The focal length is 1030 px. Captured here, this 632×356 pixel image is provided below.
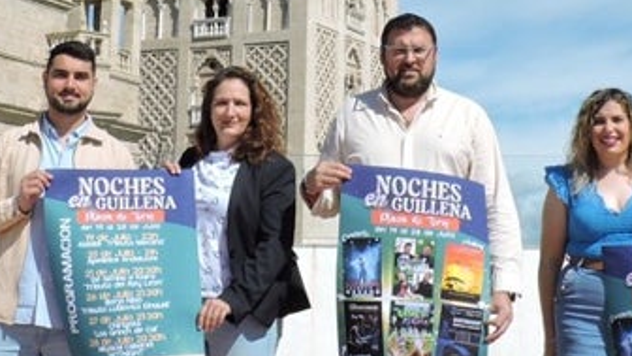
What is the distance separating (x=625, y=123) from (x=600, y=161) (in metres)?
0.17

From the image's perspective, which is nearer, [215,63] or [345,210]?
[345,210]

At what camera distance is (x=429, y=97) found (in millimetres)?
3908

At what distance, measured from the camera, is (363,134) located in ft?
12.7

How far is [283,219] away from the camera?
3.85 metres

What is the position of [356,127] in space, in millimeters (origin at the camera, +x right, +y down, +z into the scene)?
(153, -193, 3918)

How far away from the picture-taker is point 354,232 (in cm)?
369

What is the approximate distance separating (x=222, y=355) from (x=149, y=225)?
544 millimetres

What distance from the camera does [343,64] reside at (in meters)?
38.8

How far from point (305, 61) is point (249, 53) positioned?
8.35ft

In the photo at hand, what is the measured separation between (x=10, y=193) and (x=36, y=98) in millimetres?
17805

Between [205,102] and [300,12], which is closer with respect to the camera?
[205,102]

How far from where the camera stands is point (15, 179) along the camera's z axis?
12.8ft

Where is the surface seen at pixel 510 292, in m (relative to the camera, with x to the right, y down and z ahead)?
(0.72, 0.43, 3.82)

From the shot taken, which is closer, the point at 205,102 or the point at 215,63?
the point at 205,102

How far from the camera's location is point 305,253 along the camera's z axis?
6.45m

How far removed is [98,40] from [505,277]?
67.0ft

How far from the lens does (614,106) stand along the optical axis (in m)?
3.93

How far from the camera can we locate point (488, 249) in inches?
149

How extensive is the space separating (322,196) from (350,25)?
3644cm

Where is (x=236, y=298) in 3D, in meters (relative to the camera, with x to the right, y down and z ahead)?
(-0.29, 0.43, 3.67)
